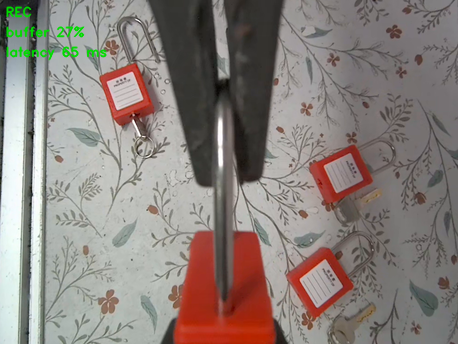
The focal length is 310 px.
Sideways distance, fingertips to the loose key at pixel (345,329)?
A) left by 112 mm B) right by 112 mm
B

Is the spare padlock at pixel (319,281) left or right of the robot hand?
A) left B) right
B

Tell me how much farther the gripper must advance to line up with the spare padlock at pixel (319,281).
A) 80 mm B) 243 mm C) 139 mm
C

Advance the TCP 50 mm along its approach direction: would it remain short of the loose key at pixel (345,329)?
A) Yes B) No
A

